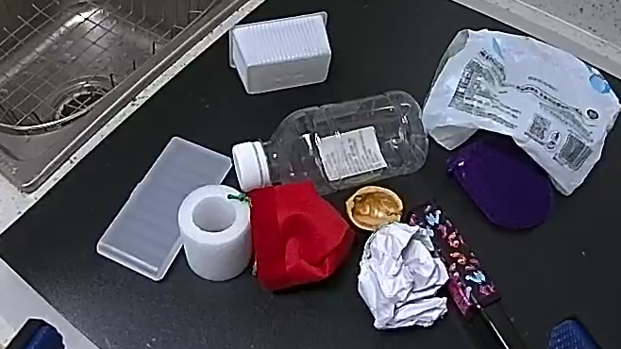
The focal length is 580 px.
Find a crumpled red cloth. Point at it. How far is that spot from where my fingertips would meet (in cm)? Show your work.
Where the fingertips would meet: pixel (301, 312), depth ≈ 13.1 cm
Crumpled red cloth: pixel (299, 237), depth ≈ 33.5 cm
Forward = object depth − fingertip depth = 33.5 − 13.1 = 20.4 cm
Right of the fingertips ≈ -0.1 cm
Down from the fingertips ≈ 0.9 cm
Total distance = √(forward² + right² + down²) = √(20.4² + (-0.1)² + 0.9²) = 20.4 cm
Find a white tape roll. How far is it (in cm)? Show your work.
Location: (216, 232)
Edges: (211, 185), (218, 281)
Size in the image = √((218 − 211)² + (281 − 185)²) = 96 px
Real size ≈ 6.0 cm
Distance from the camera = focal length × real size ÷ size in the image = 580 × 6.0 ÷ 96 = 36.2 cm
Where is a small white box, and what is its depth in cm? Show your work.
Location: (282, 53)
Edges: (230, 62), (329, 46)
Size in the image = √((329 − 230)² + (62 − 46)²) = 100 px
Real size ≈ 7.7 cm
Distance from the camera = focal length × real size ÷ size in the image = 580 × 7.7 ÷ 100 = 44.7 cm
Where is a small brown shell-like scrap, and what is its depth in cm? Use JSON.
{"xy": [375, 207], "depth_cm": 38.9}
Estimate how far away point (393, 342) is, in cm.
33.7
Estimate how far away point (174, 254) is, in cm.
36.2
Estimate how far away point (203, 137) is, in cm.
43.4
